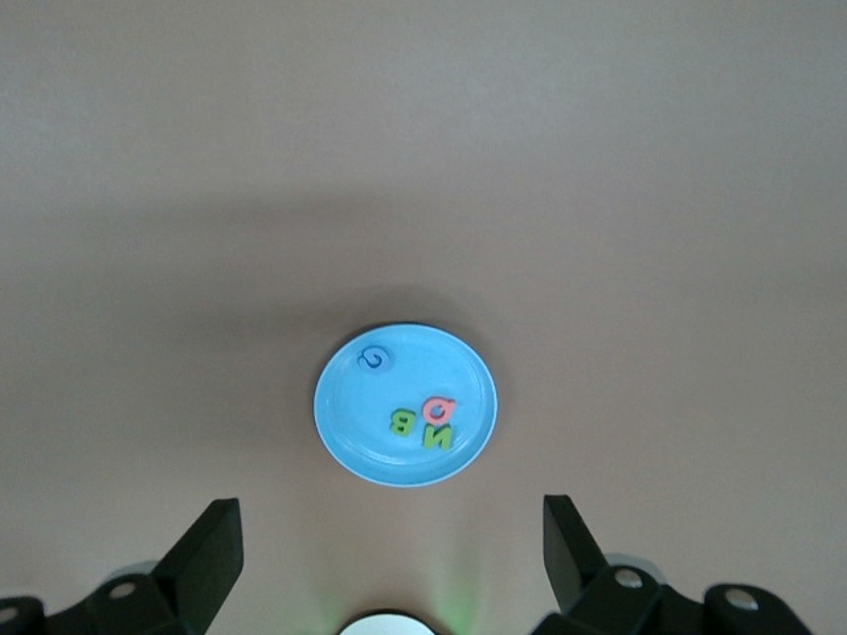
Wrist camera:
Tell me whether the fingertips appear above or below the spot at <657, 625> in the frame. Above
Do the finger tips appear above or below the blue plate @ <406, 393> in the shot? Below
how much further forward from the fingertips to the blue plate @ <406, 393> Around 403mm
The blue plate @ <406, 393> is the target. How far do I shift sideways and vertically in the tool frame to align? Left: 7mm, down: 70mm
